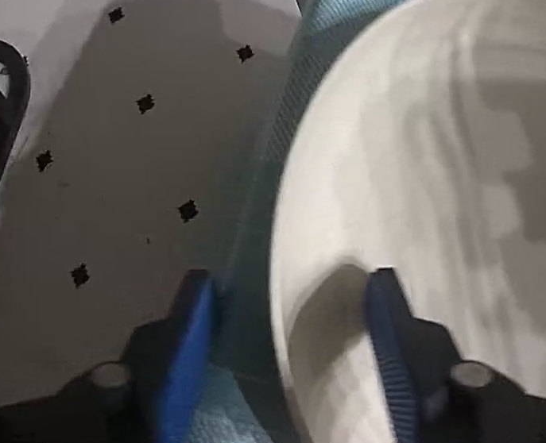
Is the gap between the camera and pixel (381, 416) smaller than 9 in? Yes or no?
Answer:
Yes.
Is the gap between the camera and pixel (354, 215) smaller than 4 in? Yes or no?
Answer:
No.
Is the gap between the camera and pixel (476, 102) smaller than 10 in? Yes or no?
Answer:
Yes.
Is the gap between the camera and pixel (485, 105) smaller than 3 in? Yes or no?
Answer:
No.
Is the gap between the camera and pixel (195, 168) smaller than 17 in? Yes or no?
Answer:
No.
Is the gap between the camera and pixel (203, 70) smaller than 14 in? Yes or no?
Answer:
No.
